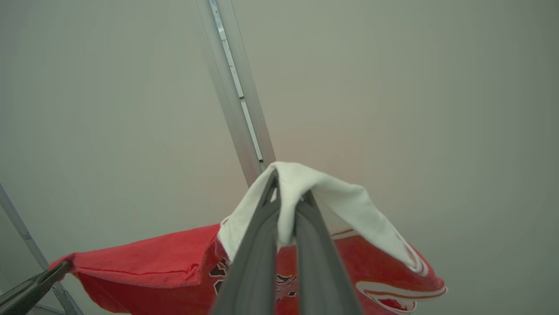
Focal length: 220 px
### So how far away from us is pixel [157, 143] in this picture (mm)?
431

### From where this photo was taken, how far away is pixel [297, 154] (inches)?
15.3

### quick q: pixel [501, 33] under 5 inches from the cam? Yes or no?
No.

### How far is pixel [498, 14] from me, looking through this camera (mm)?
271

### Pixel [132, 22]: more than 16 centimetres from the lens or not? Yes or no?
Yes.

